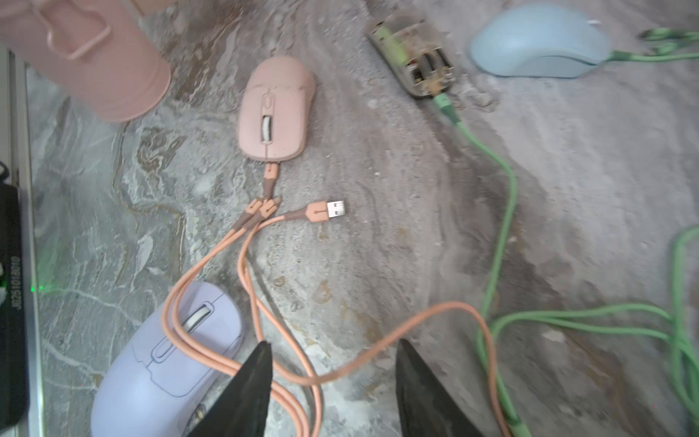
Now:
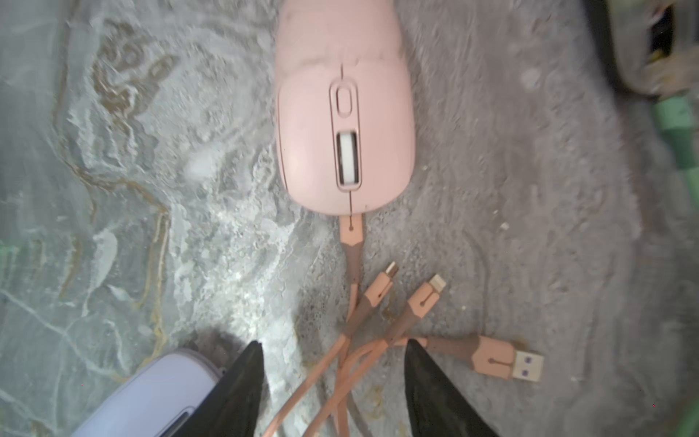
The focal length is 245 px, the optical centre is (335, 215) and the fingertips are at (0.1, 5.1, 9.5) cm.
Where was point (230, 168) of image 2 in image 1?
[220, 182]
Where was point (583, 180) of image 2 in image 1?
[411, 141]
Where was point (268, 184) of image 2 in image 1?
[242, 185]
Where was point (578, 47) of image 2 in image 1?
[391, 85]
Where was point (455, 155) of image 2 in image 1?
[342, 146]
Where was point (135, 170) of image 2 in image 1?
[163, 197]
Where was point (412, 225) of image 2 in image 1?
[327, 186]
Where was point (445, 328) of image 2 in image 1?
[357, 235]
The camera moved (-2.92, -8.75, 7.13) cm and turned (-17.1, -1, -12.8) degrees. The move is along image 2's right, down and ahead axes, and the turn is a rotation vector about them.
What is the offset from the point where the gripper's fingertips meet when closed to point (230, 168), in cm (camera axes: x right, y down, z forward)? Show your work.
Same point in image 1: (220, 182)
Lens distortion: small
With the camera's turn undone = (220, 182) rotated by (17.1, 1, 12.8) degrees = (233, 75)
Disparity in y = 75 - 168 = -93 px
Pixels from centre = 75 - 215 = -140 px
Depth = (focal length × move down - pixels from centre × move ahead) / disparity = (245 × (-8.75) - (-140) × 7.13) / (-93) = (-2143.75 - (-998.2)) / (-93) = -1145.55 / (-93) = 12.3 cm
Right of the camera ≈ -5.3 cm
Down from the camera ≈ -2.2 cm
From the fingertips = (right, down, depth) - fingertips = (-5.3, -2.2, 12.3) - (0.1, 5.1, 9.5) = (-5.4, -7.3, 2.8) cm
Between the fingers? no
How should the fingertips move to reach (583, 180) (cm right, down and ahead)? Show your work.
Same point in image 1: (411, 141)
Lens distortion: small
With the camera's turn undone = (411, 141) rotated by (17.1, 1, 12.8) degrees = (452, 74)
Disparity in x = 452 - 583 = -131 px
Pixels from centre = 452 - 335 = 117 px
Depth = (focal length × move right - pixels from centre × move ahead) / disparity = (245 × (-2.92) - 117 × 7.13) / (-131) = (-715.4 - 834.21) / (-131) = -1549.61 / (-131) = 11.8 cm
Right of the camera = (x - centre x) × depth / focal length = (583 - 335) × 11.8 / 245 = 11.9 cm
Down from the camera = (y - centre y) × depth / focal length = (180 - 215) × 11.8 / 245 = -1.7 cm
From the fingertips = (right, down, depth) - fingertips = (11.9, -1.7, 11.8) - (0.1, 5.1, 9.5) = (11.8, -6.8, 2.3) cm
Between the fingers? no
